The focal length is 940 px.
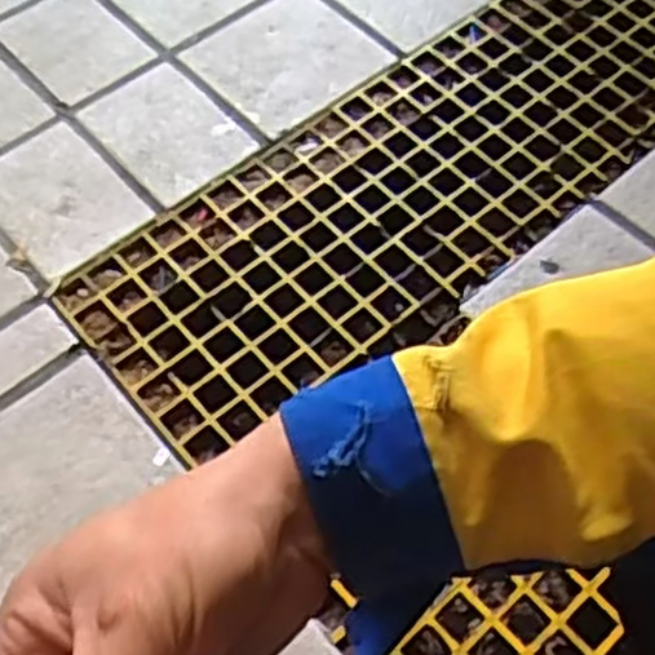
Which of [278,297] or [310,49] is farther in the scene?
[310,49]

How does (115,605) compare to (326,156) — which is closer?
(115,605)

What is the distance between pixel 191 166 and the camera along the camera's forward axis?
1.08 meters

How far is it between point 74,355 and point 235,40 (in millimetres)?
483

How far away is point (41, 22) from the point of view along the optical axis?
125.4 cm

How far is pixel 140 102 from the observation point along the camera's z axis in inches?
45.05

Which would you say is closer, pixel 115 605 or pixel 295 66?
pixel 115 605

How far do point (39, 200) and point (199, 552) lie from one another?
83.3 centimetres

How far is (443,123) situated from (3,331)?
53.1 cm

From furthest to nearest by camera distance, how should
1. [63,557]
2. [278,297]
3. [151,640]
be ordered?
[278,297] > [63,557] > [151,640]

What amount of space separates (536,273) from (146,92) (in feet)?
1.75

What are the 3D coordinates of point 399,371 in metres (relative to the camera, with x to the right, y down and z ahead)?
(0.027, 0.016, 0.350)

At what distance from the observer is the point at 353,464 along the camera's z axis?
0.33m

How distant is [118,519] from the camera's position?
1.069 ft

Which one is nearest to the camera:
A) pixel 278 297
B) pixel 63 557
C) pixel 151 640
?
pixel 151 640

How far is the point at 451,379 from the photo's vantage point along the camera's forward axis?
339 millimetres

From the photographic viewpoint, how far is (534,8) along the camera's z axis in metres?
1.17

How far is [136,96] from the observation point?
1.15m

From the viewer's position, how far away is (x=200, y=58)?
3.896ft

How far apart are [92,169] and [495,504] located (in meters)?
0.86

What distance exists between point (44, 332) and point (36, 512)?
19.1 centimetres

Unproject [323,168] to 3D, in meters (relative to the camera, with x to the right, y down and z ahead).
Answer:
(-0.004, -0.183, 1.067)

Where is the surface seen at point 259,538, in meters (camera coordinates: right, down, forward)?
(-0.022, 0.069, 0.317)
